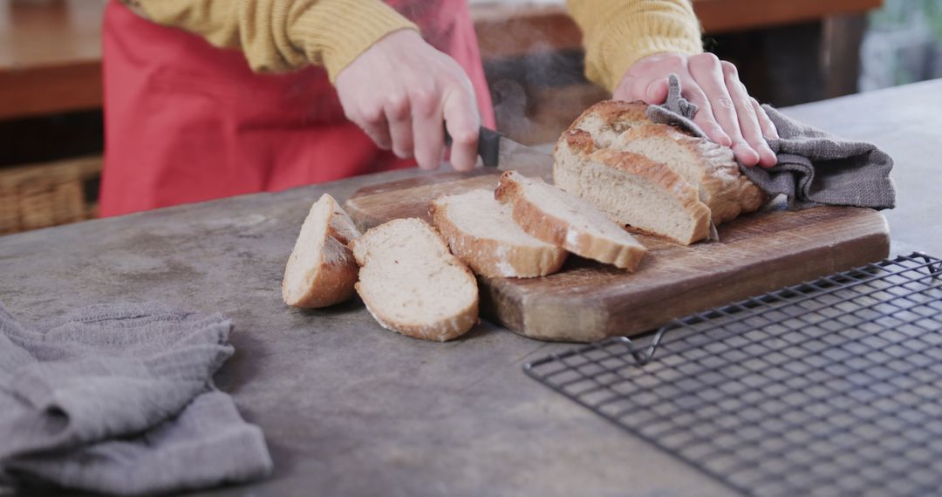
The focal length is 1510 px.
Question: So how far away from us is the bread knife at 508,153 in this picture?
A: 56 centimetres
B: 123 centimetres
C: 267 centimetres
D: 26 centimetres
Answer: B: 123 centimetres

